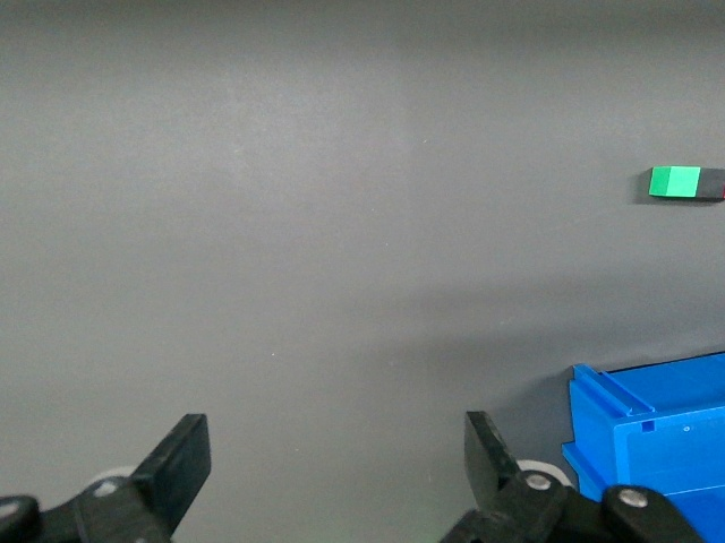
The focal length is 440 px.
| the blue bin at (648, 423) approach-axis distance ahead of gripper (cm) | 27.1 |
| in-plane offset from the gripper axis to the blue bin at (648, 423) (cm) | right: 29.8, down: 11.2 |
